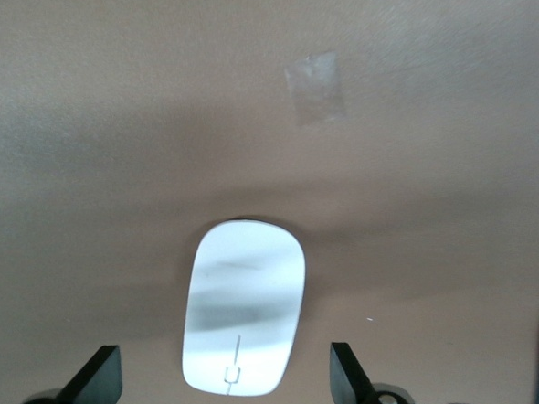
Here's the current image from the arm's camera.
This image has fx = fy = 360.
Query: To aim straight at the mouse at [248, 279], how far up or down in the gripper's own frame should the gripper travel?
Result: up 1.1 inches
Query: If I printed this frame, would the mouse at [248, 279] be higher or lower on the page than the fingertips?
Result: higher
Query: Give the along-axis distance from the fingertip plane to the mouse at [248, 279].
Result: 1.0 inches
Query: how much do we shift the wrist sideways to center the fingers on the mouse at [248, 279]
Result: right 0.4 inches
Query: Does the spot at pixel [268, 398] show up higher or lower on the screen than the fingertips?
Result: lower
